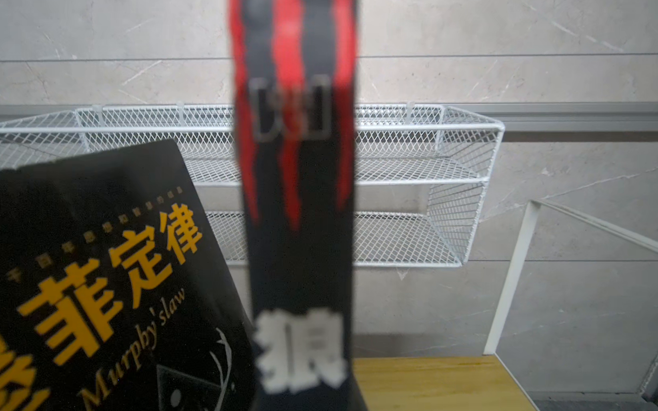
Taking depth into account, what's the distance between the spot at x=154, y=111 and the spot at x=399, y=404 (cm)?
Around 37 centimetres.
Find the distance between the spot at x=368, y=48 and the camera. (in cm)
Around 31 centimetres.
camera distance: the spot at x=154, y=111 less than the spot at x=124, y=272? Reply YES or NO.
NO.
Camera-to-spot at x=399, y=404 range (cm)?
Around 23 centimetres.
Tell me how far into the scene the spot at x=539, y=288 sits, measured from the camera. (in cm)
Around 44 centimetres.
